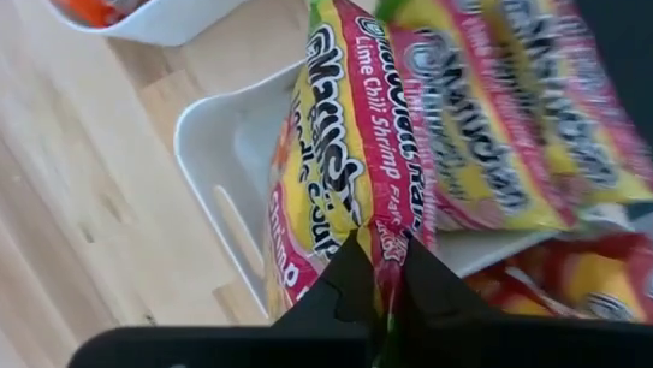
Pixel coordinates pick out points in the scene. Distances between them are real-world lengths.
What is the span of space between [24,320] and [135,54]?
0.21 metres

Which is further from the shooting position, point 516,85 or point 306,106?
point 516,85

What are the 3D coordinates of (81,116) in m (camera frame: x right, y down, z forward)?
(-0.169, -0.047, 0.268)

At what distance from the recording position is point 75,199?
0.905ft

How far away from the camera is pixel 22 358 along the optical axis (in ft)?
0.96

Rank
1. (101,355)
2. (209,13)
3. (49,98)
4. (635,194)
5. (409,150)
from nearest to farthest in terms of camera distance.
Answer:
(101,355) < (409,150) < (635,194) < (209,13) < (49,98)

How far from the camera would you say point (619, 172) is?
0.16 meters

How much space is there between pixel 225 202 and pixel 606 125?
0.23 m

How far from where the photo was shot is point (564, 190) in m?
0.17

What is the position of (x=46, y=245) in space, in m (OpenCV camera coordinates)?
(-0.203, 0.045, 0.281)

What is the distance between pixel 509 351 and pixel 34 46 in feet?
1.08

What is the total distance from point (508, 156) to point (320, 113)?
0.10 meters

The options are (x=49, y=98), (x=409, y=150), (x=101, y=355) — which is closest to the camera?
(x=101, y=355)

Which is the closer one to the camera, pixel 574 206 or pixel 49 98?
pixel 574 206

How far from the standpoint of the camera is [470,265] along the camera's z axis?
199 millimetres

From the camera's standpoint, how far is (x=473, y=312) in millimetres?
62

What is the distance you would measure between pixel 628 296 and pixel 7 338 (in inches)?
15.78

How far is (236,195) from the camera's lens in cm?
27.4

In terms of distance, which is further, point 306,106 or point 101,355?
point 306,106

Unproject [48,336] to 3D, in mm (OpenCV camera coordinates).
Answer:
(-208, 114, 291)

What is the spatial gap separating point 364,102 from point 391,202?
3.1cm

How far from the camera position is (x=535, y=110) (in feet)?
0.54

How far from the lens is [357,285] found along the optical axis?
0.07 metres
